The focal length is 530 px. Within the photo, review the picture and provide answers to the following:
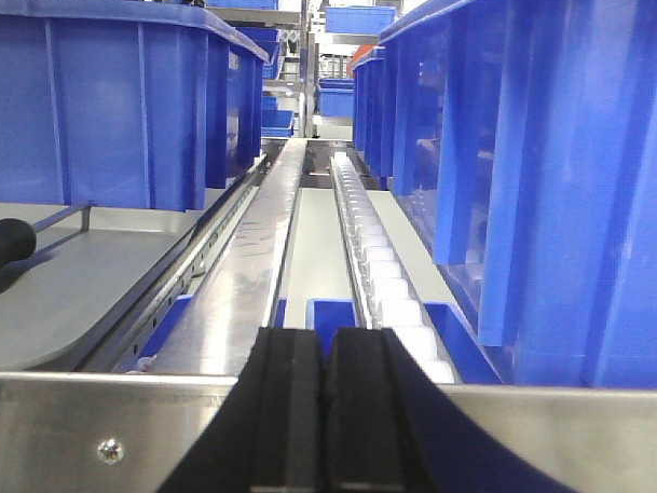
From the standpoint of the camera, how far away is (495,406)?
0.18 metres

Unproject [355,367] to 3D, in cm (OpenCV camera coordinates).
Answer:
(0.5, 2.0, 9.1)

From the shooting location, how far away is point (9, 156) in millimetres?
405

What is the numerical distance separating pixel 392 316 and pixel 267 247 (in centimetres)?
11.3

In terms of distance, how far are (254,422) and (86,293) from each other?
0.25 metres

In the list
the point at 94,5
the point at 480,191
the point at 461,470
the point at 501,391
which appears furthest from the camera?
the point at 94,5

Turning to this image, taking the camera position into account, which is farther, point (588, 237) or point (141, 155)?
point (141, 155)

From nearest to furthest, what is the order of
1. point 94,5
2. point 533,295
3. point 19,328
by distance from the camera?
point 533,295, point 19,328, point 94,5

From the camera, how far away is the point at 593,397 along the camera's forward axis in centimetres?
17.8

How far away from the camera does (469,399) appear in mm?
184

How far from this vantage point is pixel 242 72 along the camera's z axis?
25.24 inches

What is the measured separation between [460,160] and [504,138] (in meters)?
0.08

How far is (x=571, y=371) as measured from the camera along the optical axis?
0.705ft

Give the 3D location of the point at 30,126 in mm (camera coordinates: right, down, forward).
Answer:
(-220, -89, 398)

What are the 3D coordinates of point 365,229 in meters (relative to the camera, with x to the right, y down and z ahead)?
(0.031, -0.014, 0.447)

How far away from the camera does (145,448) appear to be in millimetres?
181

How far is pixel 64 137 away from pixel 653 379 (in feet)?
1.29

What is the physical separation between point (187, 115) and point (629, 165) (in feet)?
1.04

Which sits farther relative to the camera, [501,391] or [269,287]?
[269,287]

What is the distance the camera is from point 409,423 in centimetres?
7.6

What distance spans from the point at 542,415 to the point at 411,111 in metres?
0.33

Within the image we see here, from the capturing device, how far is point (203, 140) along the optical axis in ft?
1.42

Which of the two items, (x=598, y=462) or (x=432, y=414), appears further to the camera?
(x=598, y=462)
